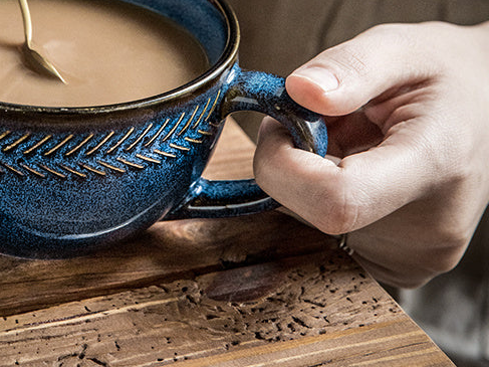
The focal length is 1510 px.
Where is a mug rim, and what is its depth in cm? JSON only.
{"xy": [41, 109], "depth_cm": 44.4}
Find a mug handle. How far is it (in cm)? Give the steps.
Location: (248, 190)
Edges: (206, 218), (284, 79)
Size in the image = sqrt((284 - 206)^2 + (218 - 79)^2) = 159 px
True size: about 5.1 cm
Depth = focal length * true size / size in the image = 1510 * 5.1 / 159 = 48.4 cm
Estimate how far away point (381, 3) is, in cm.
75.6
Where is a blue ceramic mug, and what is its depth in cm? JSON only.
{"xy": [65, 149], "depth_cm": 44.8}
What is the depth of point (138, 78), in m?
0.508
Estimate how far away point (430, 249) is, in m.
0.546
